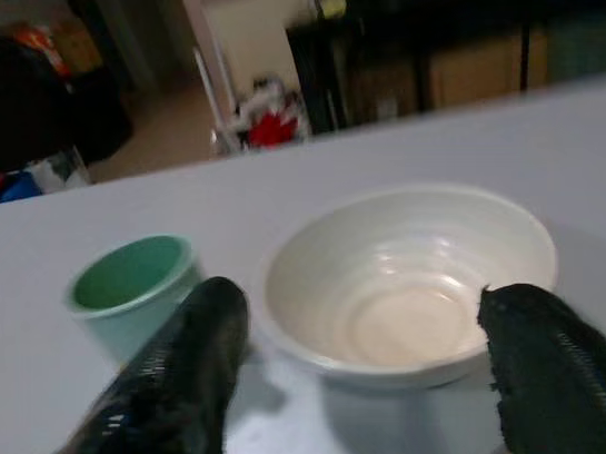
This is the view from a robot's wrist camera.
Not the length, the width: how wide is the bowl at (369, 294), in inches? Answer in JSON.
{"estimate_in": 6.3}

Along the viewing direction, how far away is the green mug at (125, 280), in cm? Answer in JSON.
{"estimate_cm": 32.1}

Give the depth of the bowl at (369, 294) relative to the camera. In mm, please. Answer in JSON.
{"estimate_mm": 325}

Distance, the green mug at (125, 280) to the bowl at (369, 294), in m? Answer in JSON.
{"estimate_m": 0.175}

